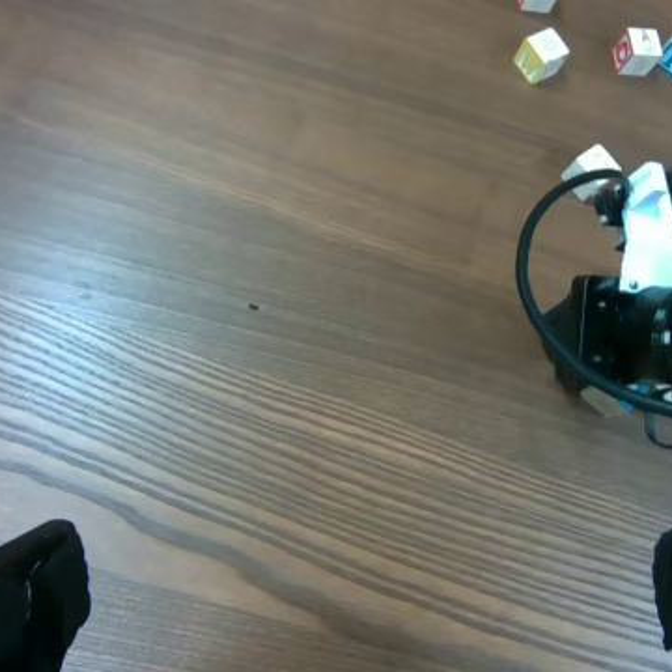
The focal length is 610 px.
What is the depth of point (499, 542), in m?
0.429
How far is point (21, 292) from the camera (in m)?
0.417
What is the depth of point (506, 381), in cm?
46.4
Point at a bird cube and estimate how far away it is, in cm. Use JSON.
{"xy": [544, 53], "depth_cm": 52.2}
